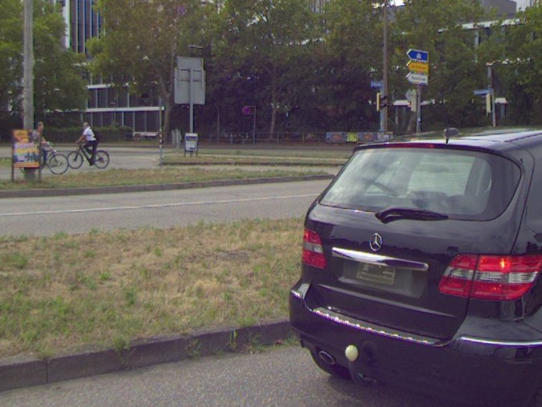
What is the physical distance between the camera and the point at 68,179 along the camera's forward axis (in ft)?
54.5

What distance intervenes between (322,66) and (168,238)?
48.0 metres

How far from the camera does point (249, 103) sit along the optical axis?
5859 centimetres

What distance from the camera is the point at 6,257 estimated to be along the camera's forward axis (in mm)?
6550

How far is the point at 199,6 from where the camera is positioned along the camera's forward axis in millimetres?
57114

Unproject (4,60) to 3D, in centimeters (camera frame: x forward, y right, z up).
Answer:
(7564, -2836, 1457)

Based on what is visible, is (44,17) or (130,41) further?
(44,17)

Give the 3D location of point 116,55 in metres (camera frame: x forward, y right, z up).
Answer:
(62.88, -13.73, 12.60)

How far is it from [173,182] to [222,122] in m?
46.3

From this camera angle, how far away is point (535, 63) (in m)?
41.8

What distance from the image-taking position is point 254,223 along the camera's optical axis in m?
8.79

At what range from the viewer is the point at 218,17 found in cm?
5535

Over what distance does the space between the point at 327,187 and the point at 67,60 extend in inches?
3034

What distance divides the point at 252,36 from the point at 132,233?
1898 inches

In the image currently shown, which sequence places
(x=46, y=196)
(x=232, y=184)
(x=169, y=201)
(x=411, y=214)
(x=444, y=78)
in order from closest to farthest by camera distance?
(x=411, y=214) → (x=169, y=201) → (x=46, y=196) → (x=232, y=184) → (x=444, y=78)

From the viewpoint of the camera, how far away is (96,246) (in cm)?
724

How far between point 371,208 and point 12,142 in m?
14.9

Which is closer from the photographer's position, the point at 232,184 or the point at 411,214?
the point at 411,214

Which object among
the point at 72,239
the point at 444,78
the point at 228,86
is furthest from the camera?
the point at 228,86

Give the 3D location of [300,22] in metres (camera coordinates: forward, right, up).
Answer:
(57.34, 2.40, 14.10)

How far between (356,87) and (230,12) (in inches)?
505

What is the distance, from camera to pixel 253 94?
192 feet

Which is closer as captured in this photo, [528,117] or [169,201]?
[169,201]
